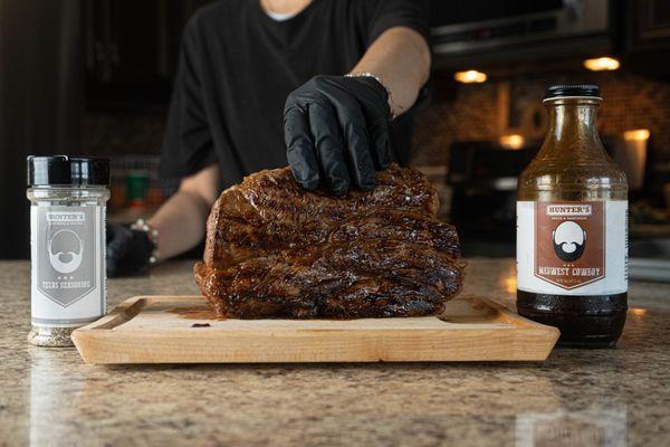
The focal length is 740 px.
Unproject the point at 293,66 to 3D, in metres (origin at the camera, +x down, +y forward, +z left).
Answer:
(-0.42, 2.01, 0.11)

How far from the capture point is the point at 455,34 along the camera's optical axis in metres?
3.32

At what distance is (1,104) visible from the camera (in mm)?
3113

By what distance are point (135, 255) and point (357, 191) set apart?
0.75 m

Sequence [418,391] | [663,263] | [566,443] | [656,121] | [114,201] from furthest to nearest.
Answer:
[114,201]
[656,121]
[663,263]
[418,391]
[566,443]

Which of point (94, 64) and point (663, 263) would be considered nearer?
point (663, 263)

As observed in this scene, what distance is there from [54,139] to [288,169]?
2.55 meters

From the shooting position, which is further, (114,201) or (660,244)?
(114,201)

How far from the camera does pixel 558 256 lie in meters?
0.78

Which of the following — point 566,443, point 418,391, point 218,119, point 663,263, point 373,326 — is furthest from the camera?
point 218,119

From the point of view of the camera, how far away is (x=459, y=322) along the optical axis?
887mm

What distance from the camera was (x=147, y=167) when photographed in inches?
168

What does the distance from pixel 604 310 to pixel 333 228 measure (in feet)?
1.12

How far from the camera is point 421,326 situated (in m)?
0.76

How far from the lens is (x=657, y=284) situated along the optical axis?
144cm

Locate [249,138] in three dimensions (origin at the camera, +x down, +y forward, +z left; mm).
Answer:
(-239, 2078, 239)

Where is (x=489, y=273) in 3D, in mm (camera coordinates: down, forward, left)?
(107, 1597, -332)

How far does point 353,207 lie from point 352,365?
0.90ft

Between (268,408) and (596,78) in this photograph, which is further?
(596,78)

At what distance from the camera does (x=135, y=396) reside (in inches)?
25.1

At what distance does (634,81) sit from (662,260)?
2.32m

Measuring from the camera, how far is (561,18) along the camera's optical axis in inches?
119

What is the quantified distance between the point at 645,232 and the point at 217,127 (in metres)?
1.66
